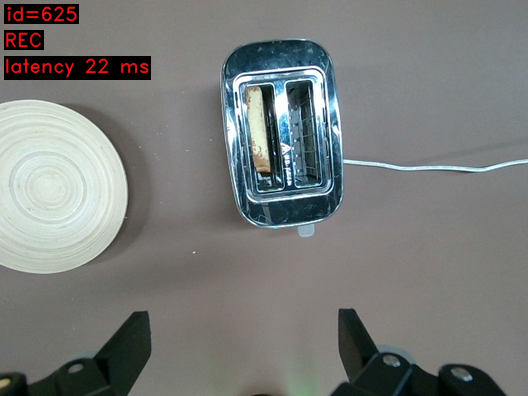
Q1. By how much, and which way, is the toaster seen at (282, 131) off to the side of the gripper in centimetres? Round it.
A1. Right by 4 centimeters.

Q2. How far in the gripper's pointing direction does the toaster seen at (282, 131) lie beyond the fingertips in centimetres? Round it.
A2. Approximately 27 centimeters.

